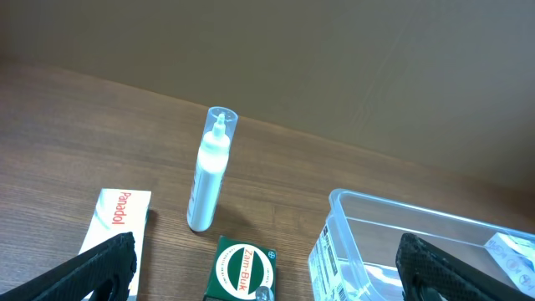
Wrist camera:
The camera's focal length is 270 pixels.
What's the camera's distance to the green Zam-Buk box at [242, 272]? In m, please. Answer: about 0.250 m
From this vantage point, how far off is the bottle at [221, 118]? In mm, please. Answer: about 256 mm
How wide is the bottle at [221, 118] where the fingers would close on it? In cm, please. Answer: about 2.8 cm
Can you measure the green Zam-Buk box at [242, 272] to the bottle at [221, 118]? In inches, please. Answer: about 5.7 in
